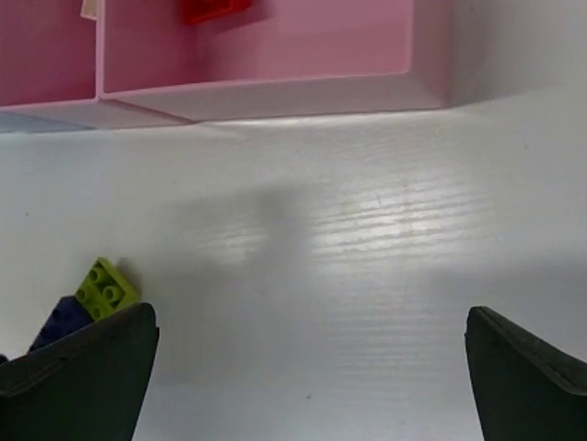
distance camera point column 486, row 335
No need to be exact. Looks like 13 cm.
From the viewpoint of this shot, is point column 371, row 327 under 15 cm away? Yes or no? No
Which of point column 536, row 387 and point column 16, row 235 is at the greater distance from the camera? Point column 16, row 235.
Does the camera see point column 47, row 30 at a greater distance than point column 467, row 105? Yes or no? Yes
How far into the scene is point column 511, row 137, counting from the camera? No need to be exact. It's roughly 25 cm from the lens.
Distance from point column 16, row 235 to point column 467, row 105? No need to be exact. ~32 cm
